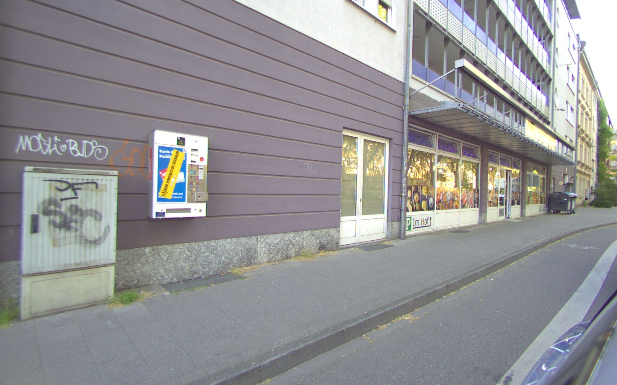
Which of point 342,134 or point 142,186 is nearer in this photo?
point 142,186

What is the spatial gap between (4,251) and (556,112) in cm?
2765

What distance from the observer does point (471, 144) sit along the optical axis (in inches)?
475

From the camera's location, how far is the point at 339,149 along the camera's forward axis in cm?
644

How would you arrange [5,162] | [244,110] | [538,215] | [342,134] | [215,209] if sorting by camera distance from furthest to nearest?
[538,215] > [342,134] > [244,110] > [215,209] > [5,162]

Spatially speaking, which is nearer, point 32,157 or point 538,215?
point 32,157

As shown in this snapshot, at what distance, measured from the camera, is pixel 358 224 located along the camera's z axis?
715 cm

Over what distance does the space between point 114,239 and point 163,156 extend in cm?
108

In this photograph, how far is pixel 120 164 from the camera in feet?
12.4

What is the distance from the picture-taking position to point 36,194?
2992 millimetres

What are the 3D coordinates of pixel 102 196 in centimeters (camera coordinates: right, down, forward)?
(-214, 8, 337)

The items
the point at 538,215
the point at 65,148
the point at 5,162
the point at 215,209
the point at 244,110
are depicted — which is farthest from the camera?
the point at 538,215

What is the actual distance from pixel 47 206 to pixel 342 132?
492 centimetres

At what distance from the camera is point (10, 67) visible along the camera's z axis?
3086 mm

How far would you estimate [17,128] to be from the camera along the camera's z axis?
314 cm

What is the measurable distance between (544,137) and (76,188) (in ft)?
54.7

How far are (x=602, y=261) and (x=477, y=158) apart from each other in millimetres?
5838

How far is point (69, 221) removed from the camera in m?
3.17

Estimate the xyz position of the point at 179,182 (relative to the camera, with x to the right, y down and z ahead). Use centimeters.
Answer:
(-155, -7, 397)

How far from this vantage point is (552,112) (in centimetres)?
2128

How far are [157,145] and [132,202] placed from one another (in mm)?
743

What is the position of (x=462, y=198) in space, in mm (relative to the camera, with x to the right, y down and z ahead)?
(5549, 324, 11205)

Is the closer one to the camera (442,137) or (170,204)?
(170,204)
